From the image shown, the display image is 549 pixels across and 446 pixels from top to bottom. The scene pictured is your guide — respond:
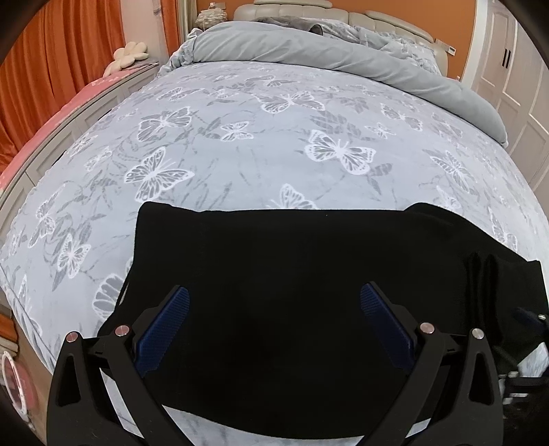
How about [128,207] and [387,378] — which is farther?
[128,207]

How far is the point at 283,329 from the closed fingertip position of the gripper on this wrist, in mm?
43

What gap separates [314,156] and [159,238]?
0.226 meters

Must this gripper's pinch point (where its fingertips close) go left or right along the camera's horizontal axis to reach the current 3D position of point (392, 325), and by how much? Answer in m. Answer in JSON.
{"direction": "right", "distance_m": 0.049}

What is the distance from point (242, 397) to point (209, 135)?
1.154ft

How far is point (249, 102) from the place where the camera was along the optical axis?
0.402 meters

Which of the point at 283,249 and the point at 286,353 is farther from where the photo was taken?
the point at 283,249

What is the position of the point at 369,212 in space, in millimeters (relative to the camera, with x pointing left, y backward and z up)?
(-97, -197, 10)

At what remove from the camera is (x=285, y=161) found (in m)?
0.277

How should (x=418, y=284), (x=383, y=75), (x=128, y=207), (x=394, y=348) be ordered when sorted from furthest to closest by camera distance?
(x=383, y=75)
(x=128, y=207)
(x=418, y=284)
(x=394, y=348)

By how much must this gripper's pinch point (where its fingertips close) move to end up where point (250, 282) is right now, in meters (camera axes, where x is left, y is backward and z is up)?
(0.017, -0.027, -0.011)

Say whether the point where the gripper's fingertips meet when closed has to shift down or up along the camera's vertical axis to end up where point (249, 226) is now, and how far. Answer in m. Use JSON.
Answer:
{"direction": "up", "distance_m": 0.031}

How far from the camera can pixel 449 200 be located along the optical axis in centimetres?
24.8

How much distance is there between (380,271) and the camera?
0.537 ft

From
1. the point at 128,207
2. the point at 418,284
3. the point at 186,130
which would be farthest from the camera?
the point at 186,130

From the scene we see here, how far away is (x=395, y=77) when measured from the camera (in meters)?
0.609

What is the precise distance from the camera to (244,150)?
0.291 metres

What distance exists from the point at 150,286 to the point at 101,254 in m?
0.106

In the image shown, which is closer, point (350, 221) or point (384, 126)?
point (350, 221)

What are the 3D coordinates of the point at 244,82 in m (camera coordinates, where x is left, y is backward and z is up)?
(0.082, -0.502, 0.397)

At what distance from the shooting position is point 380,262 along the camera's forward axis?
0.168 meters

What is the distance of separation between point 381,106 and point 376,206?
15.58 inches

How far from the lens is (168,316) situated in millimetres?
83

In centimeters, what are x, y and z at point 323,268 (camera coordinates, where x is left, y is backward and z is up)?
(-4.1, -16.5, -3.7)

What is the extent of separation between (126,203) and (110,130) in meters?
0.317

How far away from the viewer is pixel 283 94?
1.443 feet

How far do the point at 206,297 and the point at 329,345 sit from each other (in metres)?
0.099
